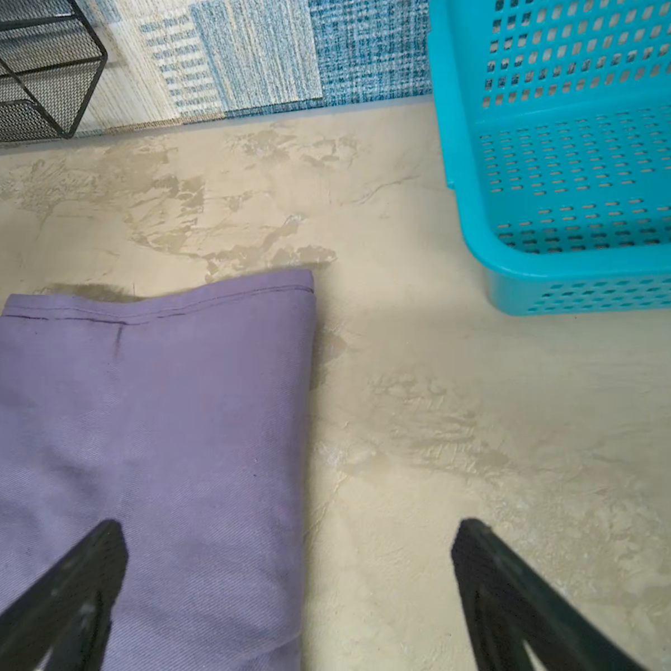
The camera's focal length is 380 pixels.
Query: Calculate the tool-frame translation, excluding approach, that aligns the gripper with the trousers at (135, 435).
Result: 123 millimetres to the left, then 113 millimetres down.
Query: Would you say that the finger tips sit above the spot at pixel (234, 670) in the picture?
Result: Yes.
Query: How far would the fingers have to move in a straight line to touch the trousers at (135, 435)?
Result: About 238 millimetres.
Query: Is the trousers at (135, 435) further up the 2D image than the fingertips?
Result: Yes.
